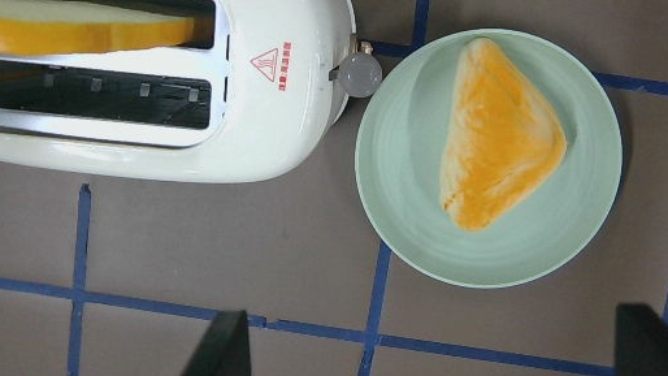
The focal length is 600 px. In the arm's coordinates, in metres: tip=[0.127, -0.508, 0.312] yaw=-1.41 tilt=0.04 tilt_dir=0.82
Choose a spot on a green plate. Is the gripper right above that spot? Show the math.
Green plate: pixel (577, 227)
Where the gripper would land: (409, 143)
Offset right in the image ≈ 0.127 m
Offset up in the image ≈ -0.066 m
Image right, in the arm's axes = (cos(yaw), sin(yaw)) = (cos(-1.41), sin(-1.41)) = (0.160, -0.987)
Image up, in the arm's axes = (-sin(yaw), cos(yaw)) = (0.987, 0.160)
Move = offset right × image right + offset up × image up = 0.127 × (0.160, -0.987) + (-0.066) × (0.987, 0.160) = (-0.045, -0.136) m
Goal = tip + move = (0.127, -0.508) + (-0.045, -0.136) = (0.082, -0.644) m
Distance to move = √((-0.045)² + (-0.136)²) = 0.143 m
Lined up (within 0.02 m)? 0.143 ≥ 0.02, so no
